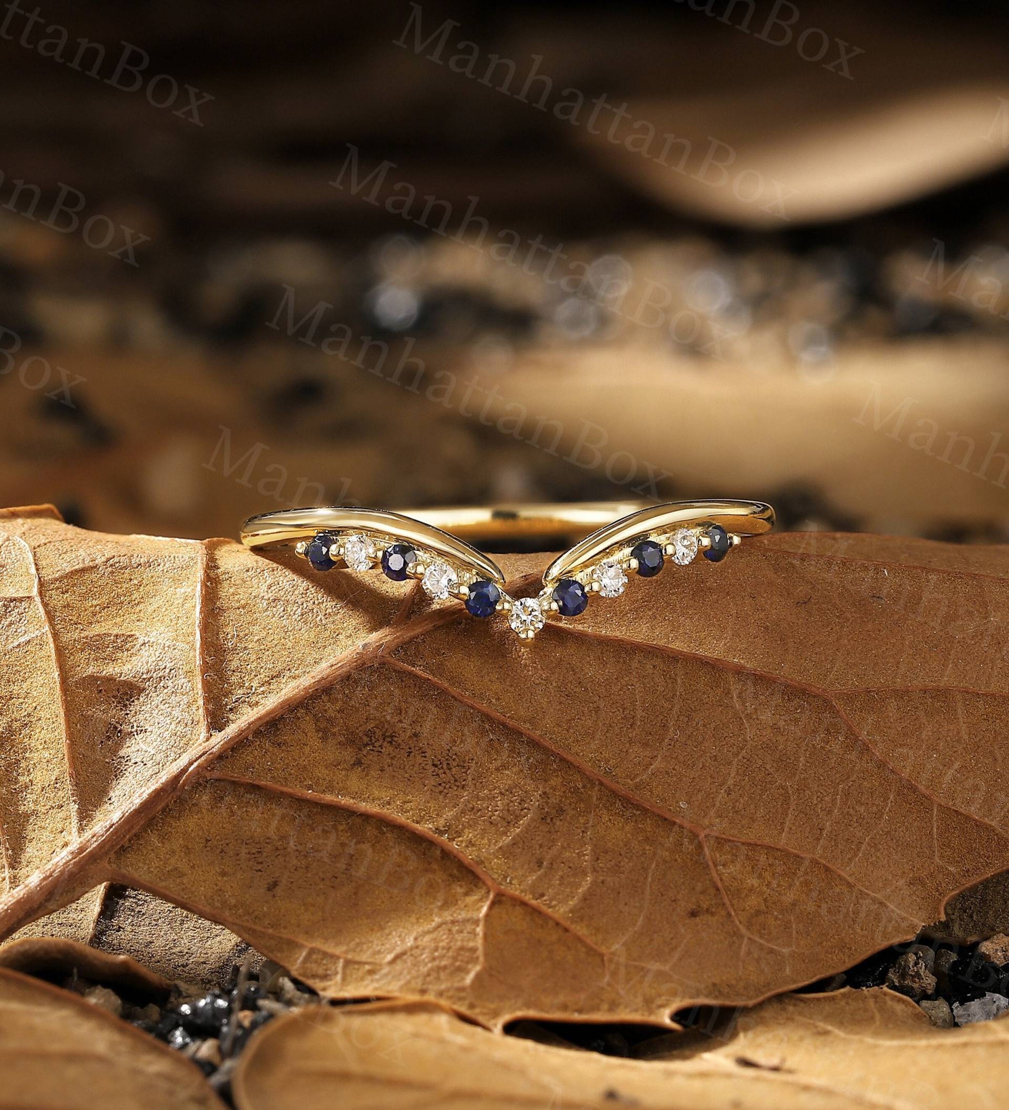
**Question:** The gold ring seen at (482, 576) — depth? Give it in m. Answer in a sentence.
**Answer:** Along the camera's viewing axis, the gold ring seen at (482, 576) is 0.051 m out.

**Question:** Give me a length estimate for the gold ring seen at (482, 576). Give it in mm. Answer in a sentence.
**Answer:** Taking its longest dimension, the gold ring seen at (482, 576) measures about 19 mm.

